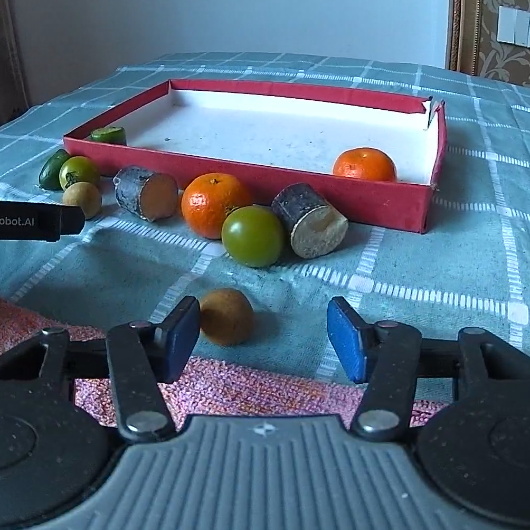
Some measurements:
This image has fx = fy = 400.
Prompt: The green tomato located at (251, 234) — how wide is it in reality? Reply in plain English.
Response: Around 3.5 centimeters across.

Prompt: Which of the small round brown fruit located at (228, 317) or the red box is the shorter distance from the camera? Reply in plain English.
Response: The small round brown fruit is nearer.

